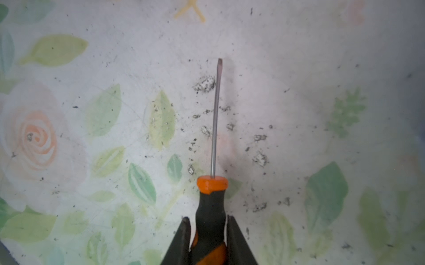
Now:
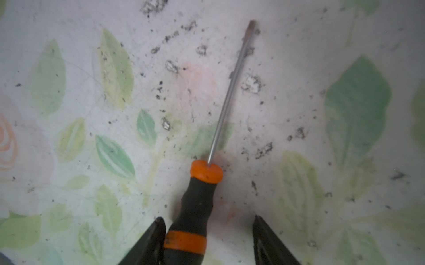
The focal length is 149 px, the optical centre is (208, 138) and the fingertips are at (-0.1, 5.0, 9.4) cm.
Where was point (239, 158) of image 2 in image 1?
[241, 208]
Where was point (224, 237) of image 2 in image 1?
out of view
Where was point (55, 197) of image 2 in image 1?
[77, 204]
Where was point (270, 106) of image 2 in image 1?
[270, 177]
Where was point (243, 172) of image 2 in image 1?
[241, 219]
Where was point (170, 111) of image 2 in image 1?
[197, 161]
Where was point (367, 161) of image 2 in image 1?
[328, 231]
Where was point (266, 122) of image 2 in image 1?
[265, 188]
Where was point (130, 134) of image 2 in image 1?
[160, 169]
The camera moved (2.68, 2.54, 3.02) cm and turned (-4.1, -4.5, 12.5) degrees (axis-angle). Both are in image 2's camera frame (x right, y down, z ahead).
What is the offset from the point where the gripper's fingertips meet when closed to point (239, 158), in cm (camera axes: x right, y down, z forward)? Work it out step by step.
Same point in image 1: (241, 208)
Lens distortion: small, but non-square pixels can throw off triangulation
Depth by eye ≈ 9.1 cm
Right of the camera = (x − centre x) × depth / focal length = (239 − 208) × 9.1 / 149 = 1.9 cm
Down from the camera = (y − centre y) × depth / focal length = (158 − 138) × 9.1 / 149 = 1.2 cm
Offset = (right, down, depth) − fingertips = (1.9, 1.2, 9.1) − (-0.1, 5.0, 9.4) = (2.0, -3.8, -0.3) cm
Between the fingers? no
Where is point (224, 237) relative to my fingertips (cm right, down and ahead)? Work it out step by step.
Same point in image 1: out of view, so can't triangulate
Depth by eye ≈ 10.1 cm
Right of the camera ≈ 1.1 cm
Down from the camera ≈ 6.3 cm
Offset = (right, down, depth) − fingertips = (1.1, 6.3, 10.1) − (-0.1, 5.0, 9.4) = (1.2, 1.3, 0.7) cm
Between the fingers? maybe
